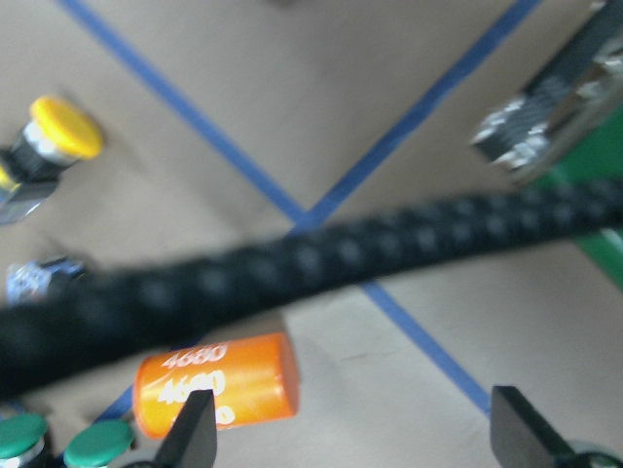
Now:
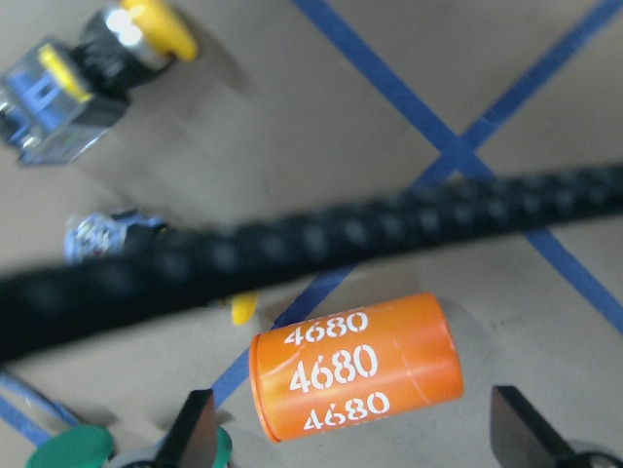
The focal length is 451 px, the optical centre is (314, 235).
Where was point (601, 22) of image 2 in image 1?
[415, 127]
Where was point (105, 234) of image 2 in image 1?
[35, 277]
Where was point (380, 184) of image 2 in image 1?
[248, 245]
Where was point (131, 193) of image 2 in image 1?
[63, 245]
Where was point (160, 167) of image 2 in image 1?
[83, 226]
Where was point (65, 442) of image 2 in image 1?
[13, 429]
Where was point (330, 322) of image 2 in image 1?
[199, 351]
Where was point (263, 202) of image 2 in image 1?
[160, 255]
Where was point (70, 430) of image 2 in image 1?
[18, 416]
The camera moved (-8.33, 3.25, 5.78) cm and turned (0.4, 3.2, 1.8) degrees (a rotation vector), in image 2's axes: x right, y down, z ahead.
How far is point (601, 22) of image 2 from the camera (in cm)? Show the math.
Match in image 1: (415, 127)
Lens distortion: small
With the camera's turn undone = (415, 127) rotated by (-0.4, -3.2, -1.8) degrees = (385, 129)
Parallax in x = 385 - 601 = -216 px
Pixels from centre = 385 - 314 = 71 px
Depth = (focal length * move right - pixels from centre * move ahead) / parallax = (451 * (-8.33) - 71 * 5.78) / (-216) = (-3756.83 - 410.38) / (-216) = -4167.21 / (-216) = 19.3 cm
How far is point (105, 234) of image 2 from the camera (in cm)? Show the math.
Match in image 1: (35, 277)
Lens distortion: small
With the camera's turn undone = (35, 277) rotated by (-0.4, -3.2, -1.8) degrees = (0, 291)
Parallax in x = 0 - 105 = -105 px
Pixels from centre = 0 - 314 = -314 px
Depth = (focal length * move right - pixels from centre * move ahead) / parallax = (451 * (-8.33) - (-314) * 5.78) / (-105) = (-3756.83 - (-1814.92)) / (-105) = -1941.91 / (-105) = 18.5 cm
